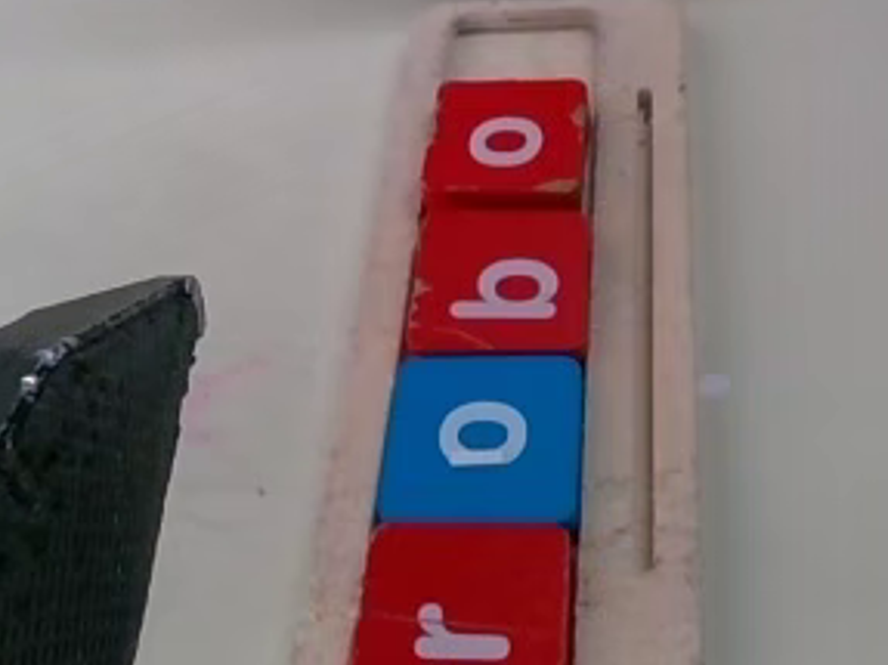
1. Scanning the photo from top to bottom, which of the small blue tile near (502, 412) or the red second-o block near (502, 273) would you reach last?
the small blue tile
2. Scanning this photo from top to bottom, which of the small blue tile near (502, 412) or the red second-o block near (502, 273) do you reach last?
the small blue tile
